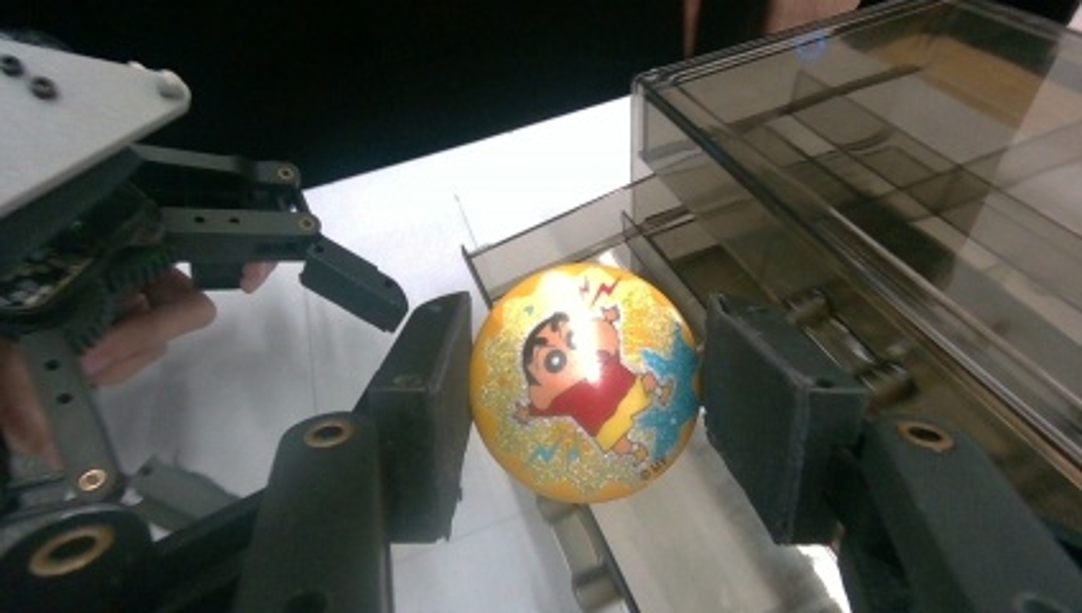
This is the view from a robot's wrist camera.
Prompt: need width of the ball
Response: 3.8 centimetres

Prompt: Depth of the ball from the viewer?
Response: 8.4 centimetres

